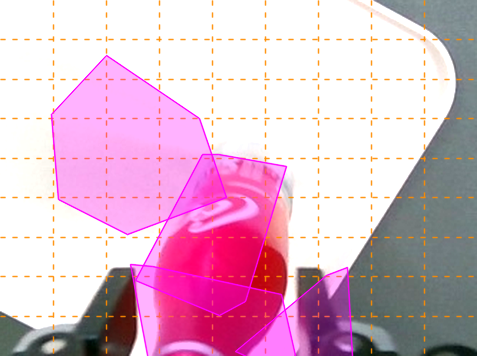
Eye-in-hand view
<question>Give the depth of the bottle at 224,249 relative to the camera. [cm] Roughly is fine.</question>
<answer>Estimated at 17 cm.</answer>
